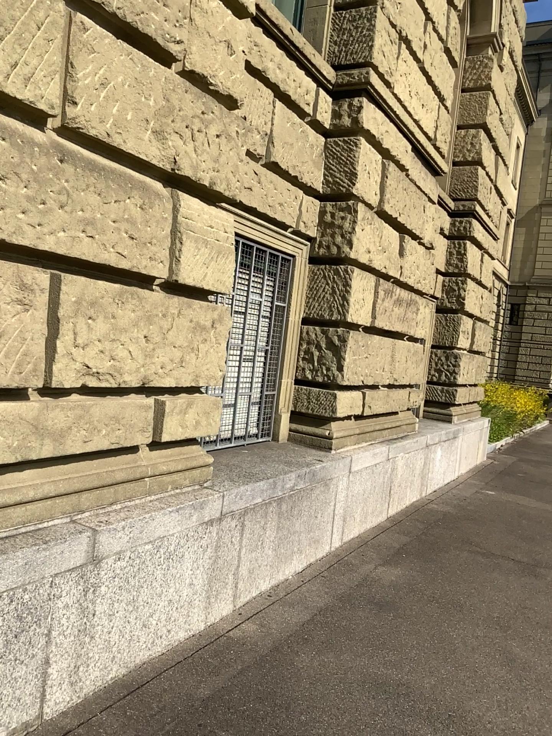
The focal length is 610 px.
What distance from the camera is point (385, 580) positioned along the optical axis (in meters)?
4.24

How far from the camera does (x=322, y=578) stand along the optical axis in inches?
164

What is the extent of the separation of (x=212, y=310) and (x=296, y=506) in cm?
166

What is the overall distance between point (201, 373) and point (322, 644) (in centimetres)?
154

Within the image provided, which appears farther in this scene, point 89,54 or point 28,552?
point 89,54

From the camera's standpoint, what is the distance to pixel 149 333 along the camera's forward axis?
2.84 meters

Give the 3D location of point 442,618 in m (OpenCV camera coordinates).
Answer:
(1.03, 1.58, 3.76)

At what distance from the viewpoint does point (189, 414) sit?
10.5ft

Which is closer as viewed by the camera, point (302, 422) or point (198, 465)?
point (198, 465)

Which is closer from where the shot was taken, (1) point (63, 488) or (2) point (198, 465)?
(1) point (63, 488)

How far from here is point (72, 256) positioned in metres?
2.40

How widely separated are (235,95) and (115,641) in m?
2.79

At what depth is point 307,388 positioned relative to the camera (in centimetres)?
497

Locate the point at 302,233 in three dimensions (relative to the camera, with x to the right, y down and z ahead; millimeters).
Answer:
(217, -1022, 4938)

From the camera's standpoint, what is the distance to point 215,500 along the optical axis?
323 centimetres

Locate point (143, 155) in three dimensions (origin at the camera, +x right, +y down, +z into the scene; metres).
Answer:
(-0.58, -0.91, 2.72)

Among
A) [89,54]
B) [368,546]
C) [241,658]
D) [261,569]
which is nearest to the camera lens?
[89,54]

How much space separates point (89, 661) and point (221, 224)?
2144 millimetres

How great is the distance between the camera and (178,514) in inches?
117

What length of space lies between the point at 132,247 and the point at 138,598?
157 cm

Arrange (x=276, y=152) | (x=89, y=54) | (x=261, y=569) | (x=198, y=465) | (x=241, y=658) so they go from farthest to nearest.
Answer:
(x=276, y=152)
(x=261, y=569)
(x=198, y=465)
(x=241, y=658)
(x=89, y=54)

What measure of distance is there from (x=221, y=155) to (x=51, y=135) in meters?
1.15

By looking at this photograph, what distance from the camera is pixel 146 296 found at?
9.12 ft
